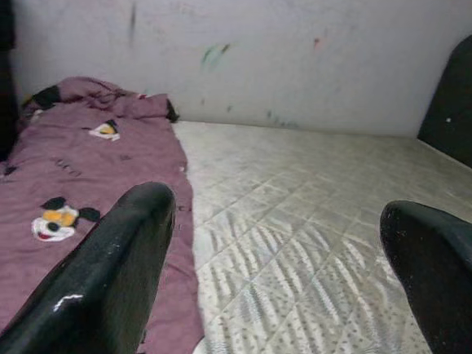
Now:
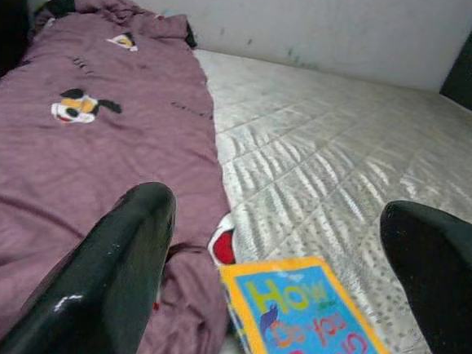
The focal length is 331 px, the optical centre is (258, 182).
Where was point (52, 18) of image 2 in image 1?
[39, 110]
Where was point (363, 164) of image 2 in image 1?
[340, 244]
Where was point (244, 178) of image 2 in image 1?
[221, 282]
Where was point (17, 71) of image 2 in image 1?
[2, 183]
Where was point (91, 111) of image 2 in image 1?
[71, 224]
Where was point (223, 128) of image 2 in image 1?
[202, 219]
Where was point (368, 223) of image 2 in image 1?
[342, 322]
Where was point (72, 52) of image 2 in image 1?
[56, 153]
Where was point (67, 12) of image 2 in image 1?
[53, 103]
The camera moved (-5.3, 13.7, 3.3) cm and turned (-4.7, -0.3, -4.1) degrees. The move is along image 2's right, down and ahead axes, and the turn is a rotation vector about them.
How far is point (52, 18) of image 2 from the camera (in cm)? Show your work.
In image 1: (39, 110)
Lens distortion: small
With the camera's turn undone = (39, 110) rotated by (4.7, 0.3, 4.1) degrees = (43, 65)
Shift in y = 65 - 18 = 47 px
Pixels from centre = 65 - 182 = -117 px
Depth = (focal length · move down - pixels from centre · move ahead) / shift = (331 · 13.7 - (-117) · 3.3) / 47 = (4534.7 - (-386.1)) / 47 = 4920.8 / 47 = 104.7 cm
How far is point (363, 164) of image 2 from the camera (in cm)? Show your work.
In image 1: (340, 244)
Lens distortion: small
With the camera's turn undone = (340, 244) rotated by (4.7, 0.3, 4.1) degrees = (337, 222)
Shift in y = 222 - 164 = 58 px
Pixels from centre = 222 - 182 = 40 px
Depth = (focal length · move down - pixels from centre · move ahead) / shift = (331 · 13.7 - 40 · 3.3) / 58 = (4534.7 - 132) / 58 = 4402.7 / 58 = 75.9 cm
